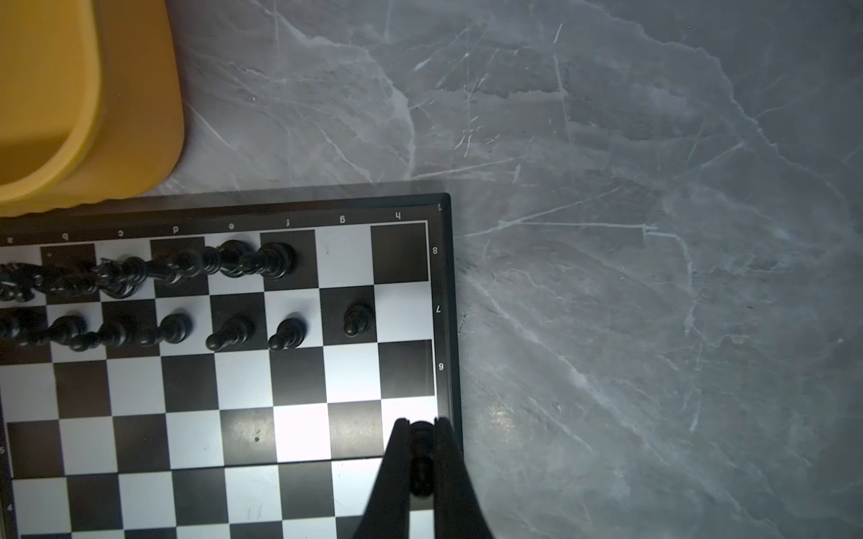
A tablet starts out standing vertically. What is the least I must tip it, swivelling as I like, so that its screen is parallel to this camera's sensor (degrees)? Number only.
85

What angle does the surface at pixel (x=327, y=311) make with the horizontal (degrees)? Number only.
1

